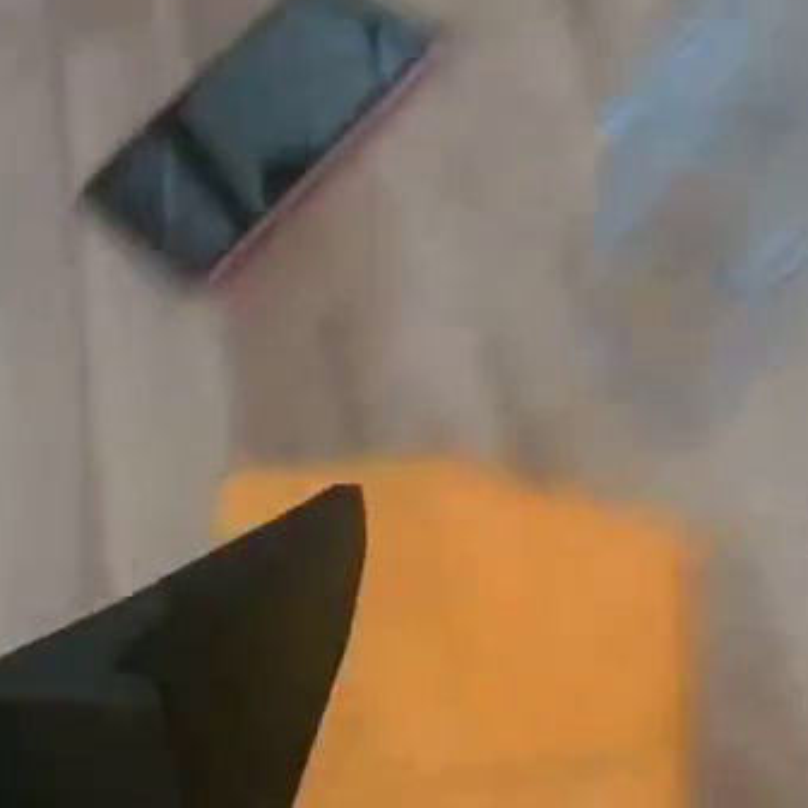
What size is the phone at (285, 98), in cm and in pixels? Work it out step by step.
Actual size: about 15.1 cm
Edges: (142, 242), (380, 4)
Apparent size = sqrt((380 - 142)^2 + (242 - 4)^2) = 337 px
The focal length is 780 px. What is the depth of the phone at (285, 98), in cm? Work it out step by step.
Distance from the camera = focal length * actual size / apparent size = 780 * 15.1 / 337 = 34.9 cm
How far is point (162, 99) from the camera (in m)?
0.345
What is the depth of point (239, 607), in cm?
6.9
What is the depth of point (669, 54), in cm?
34.5
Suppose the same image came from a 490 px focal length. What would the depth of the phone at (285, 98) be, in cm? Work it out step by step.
Distance from the camera = focal length * actual size / apparent size = 490 * 15.1 / 337 = 22.0 cm
